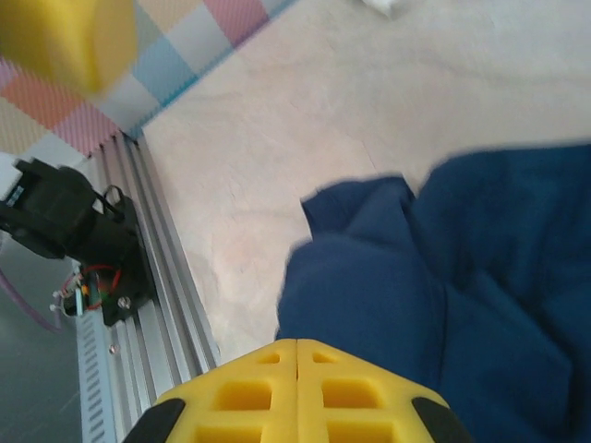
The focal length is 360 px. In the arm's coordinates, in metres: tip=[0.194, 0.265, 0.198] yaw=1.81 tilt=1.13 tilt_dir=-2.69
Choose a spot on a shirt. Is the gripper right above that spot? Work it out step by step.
Shirt: at (443, 286)
Going straight down, the gripper lands at: (415, 431)
Offset right in the picture ~ 0.038 m
Offset up in the picture ~ 0.056 m
Picture right, in the arm's axes = (cos(yaw), sin(yaw)) = (cos(1.81), sin(1.81)) = (-0.237, 0.972)
Picture up, in the arm's axes = (-sin(yaw), cos(yaw)) = (-0.972, -0.237)
Move = offset right * picture right + offset up * picture up = 0.038 * (-0.237, 0.972) + 0.056 * (-0.972, -0.237) = (-0.063, 0.024) m
Target = tip + move = (0.194, 0.265) + (-0.063, 0.024) = (0.131, 0.289) m
Length of the move = sqrt((-0.063)**2 + 0.024**2) = 0.067 m
Lined up (within 0.02 m)? 0.067 >= 0.02, so no
